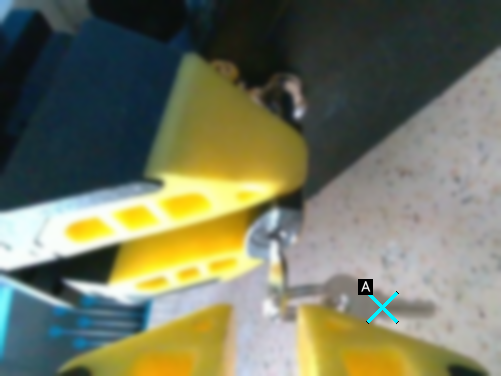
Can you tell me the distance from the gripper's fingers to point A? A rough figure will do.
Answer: 35 mm.
